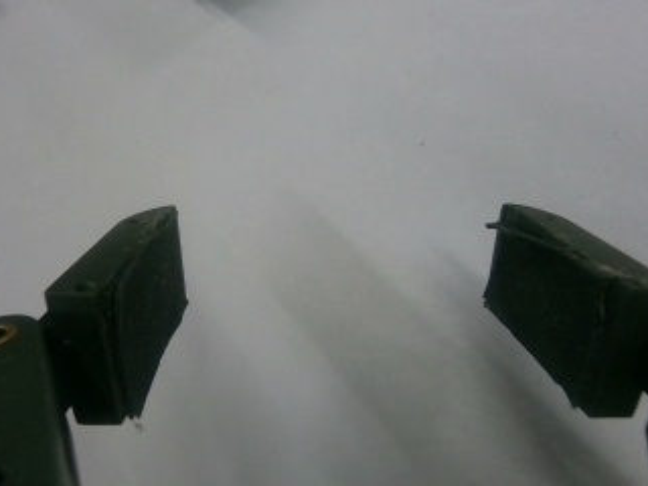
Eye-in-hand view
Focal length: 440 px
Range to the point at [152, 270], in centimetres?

The camera is 8.3 cm from the point at [152, 270].

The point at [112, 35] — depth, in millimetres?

Looks like 211 mm.

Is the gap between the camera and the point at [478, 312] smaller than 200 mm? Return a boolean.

True

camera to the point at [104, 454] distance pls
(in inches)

It's about 4.6 in away.

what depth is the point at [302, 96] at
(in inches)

6.4 in, roughly.

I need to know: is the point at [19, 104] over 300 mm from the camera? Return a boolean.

False

